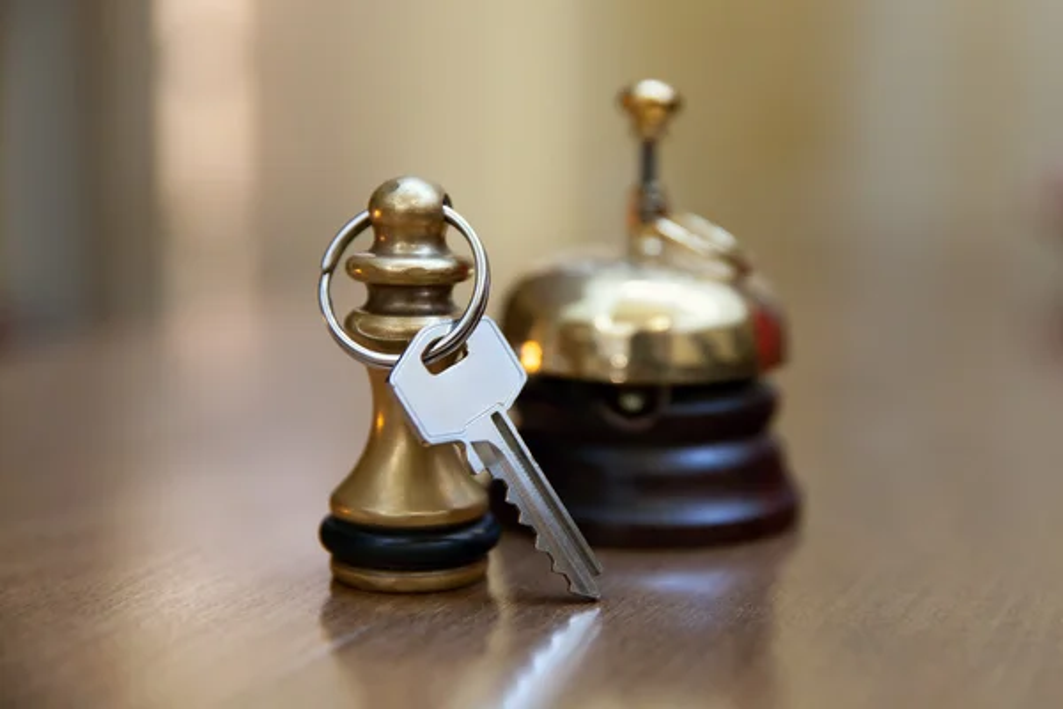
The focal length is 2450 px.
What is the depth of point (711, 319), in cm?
53.1
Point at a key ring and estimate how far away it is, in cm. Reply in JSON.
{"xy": [456, 327], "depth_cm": 46.1}
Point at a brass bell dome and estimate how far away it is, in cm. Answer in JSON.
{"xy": [649, 293], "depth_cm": 53.3}
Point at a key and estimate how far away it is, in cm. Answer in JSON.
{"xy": [491, 435], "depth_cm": 46.6}
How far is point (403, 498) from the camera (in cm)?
47.2
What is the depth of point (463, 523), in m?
0.478
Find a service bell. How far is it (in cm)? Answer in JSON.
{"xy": [656, 374], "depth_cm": 52.4}
